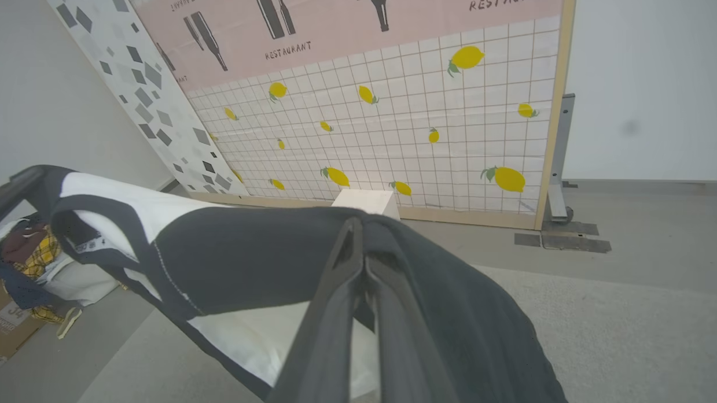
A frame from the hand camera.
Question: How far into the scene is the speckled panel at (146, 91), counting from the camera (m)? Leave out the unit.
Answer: 1.177

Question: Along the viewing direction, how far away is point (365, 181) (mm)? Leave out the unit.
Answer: 1046

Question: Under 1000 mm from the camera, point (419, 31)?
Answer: yes

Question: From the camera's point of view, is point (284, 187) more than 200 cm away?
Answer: no

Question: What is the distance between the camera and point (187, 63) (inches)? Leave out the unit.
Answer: 38.9

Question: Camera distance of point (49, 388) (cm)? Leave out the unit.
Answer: 96.3

